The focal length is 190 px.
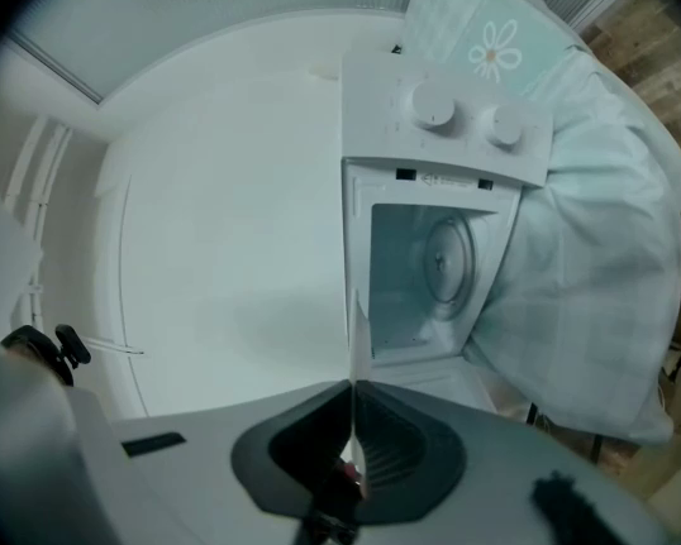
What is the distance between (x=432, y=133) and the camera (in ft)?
0.435

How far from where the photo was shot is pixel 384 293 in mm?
524

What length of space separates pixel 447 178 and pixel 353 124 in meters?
0.120

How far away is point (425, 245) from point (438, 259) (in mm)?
75

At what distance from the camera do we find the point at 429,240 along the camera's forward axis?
425 millimetres

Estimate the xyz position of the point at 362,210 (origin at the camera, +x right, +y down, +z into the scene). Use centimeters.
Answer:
(2.3, -6.7, 20.1)

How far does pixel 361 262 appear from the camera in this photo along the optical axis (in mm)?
233

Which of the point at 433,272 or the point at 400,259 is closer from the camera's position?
the point at 433,272

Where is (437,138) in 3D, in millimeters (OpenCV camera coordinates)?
(81, -117, 135)

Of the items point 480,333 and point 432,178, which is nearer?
point 432,178

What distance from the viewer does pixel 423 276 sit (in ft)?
1.543

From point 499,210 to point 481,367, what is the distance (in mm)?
279

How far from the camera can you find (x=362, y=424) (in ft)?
0.290

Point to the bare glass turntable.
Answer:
[449, 259]

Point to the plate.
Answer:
[352,340]

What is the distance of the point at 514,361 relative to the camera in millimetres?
206

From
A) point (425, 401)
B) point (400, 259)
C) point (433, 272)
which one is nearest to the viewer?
point (425, 401)

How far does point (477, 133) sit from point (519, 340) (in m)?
0.277

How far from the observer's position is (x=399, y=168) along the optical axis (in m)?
0.179
